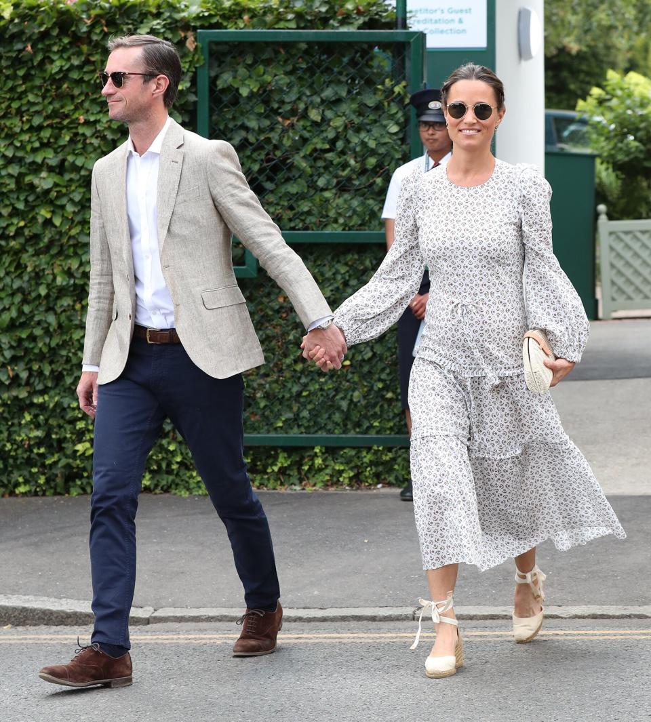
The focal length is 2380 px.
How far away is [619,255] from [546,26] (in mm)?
32047

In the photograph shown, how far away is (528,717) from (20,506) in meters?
6.57

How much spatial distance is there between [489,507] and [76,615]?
231cm

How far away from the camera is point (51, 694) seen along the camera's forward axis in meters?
8.20

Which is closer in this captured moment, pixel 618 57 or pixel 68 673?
pixel 68 673

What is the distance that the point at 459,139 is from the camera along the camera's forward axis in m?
8.33

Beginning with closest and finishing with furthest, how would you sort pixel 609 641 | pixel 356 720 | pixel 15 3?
pixel 356 720
pixel 609 641
pixel 15 3

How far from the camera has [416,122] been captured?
43.7 ft

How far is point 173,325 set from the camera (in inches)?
329

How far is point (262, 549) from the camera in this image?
28.7ft

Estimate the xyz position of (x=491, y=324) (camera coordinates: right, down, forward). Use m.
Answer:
(0.58, -0.13, 8.37)

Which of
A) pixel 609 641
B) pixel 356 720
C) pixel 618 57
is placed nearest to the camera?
pixel 356 720

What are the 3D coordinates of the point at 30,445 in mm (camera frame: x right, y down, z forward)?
(-1732, 497, 13968)

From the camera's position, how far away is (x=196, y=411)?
8.41 m

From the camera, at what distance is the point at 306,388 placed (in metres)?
13.9

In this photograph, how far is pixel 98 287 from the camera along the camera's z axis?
8740 millimetres

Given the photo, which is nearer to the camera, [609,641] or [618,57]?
[609,641]

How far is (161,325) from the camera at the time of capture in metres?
8.39

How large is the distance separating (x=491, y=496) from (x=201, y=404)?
1.12m

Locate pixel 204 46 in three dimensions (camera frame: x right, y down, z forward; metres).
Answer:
(-0.67, -1.74, 13.16)

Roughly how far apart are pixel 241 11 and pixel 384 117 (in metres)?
1.01

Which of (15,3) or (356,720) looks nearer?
(356,720)

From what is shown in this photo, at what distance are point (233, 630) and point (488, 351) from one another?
6.80 feet
